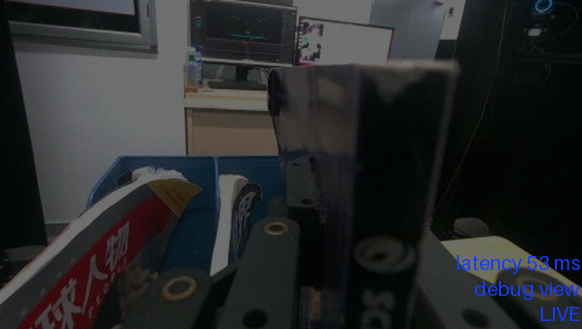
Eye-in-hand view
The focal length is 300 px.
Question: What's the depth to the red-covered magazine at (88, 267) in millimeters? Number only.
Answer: 168

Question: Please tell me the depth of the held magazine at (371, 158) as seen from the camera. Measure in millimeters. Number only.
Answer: 46

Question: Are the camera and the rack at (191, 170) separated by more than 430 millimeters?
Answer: nope

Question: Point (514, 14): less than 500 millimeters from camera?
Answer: nope

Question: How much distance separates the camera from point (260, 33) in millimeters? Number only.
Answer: 1755

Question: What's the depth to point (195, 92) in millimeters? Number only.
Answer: 1437

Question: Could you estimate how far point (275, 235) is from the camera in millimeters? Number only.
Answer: 71

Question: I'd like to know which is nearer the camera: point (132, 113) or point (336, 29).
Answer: point (132, 113)

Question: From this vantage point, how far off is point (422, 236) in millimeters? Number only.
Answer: 49

